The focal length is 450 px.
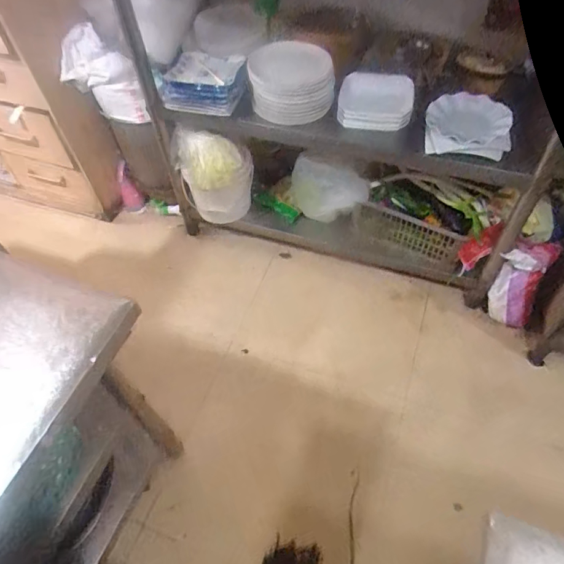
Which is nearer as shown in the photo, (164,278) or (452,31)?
(452,31)

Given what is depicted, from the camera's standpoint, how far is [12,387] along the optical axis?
0.632 metres

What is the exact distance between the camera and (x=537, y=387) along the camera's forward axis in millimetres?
1445

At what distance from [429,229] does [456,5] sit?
66.3 centimetres

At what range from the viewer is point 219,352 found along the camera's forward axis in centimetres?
157.5

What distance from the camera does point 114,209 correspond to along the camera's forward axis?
201.3 cm

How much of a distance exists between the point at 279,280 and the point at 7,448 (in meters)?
1.196

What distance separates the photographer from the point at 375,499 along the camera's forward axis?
1.290 meters

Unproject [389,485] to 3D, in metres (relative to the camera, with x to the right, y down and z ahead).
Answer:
(0.316, 0.594, 1.309)

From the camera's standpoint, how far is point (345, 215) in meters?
1.620

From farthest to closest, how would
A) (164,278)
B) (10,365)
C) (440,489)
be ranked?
(164,278), (440,489), (10,365)

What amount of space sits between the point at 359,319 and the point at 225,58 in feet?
3.188

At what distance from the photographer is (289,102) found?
1347mm

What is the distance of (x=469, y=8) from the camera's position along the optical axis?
1302mm

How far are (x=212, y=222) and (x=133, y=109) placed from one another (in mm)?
479

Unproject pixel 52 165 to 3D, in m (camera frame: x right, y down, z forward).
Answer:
(-0.870, -0.441, 1.695)

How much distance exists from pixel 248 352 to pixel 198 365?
177mm

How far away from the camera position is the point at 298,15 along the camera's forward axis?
1310mm

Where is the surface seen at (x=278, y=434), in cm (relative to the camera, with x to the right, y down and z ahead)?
(-1.3, 49.4, 144.6)

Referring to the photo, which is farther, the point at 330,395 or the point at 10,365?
the point at 330,395

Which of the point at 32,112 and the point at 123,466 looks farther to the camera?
the point at 32,112

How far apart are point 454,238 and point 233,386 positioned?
0.893 metres

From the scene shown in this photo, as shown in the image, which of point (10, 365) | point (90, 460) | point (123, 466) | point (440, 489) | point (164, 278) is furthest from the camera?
point (164, 278)
